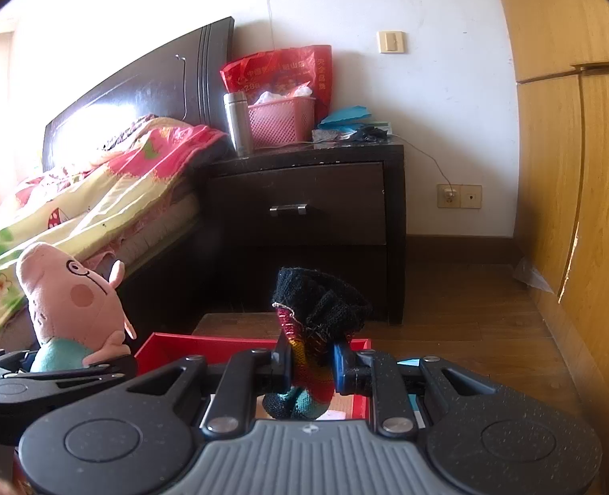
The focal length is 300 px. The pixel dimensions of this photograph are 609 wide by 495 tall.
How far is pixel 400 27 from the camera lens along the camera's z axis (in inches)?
30.15

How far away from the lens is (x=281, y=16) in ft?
2.771

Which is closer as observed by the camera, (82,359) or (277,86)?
(82,359)

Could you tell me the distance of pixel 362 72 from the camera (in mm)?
870

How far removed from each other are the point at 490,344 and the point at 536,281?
29.2 cm

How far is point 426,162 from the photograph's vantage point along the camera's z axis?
3.076ft

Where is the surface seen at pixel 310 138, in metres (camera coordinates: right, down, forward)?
(0.018, -0.328, 0.858)

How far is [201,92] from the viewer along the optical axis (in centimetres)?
91.4

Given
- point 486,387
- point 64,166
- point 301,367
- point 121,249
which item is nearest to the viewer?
point 486,387

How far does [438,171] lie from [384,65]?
1.349ft

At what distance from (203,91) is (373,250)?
797 millimetres

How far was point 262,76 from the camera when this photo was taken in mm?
881

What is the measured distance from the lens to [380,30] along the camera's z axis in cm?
79.0

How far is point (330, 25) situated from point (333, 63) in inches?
5.98

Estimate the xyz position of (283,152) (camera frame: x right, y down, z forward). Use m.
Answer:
(-0.050, -0.230, 0.693)

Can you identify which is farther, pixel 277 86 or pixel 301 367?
pixel 277 86

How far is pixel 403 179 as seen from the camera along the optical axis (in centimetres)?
61.2

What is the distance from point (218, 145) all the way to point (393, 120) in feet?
1.879

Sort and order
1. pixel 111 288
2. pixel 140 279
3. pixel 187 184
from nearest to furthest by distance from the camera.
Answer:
1. pixel 111 288
2. pixel 140 279
3. pixel 187 184

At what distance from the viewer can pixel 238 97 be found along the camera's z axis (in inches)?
28.45

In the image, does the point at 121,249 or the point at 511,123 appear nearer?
the point at 121,249

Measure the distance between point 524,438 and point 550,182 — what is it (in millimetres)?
869

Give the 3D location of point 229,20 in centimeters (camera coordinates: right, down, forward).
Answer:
(-28.0, -84.8, 84.3)
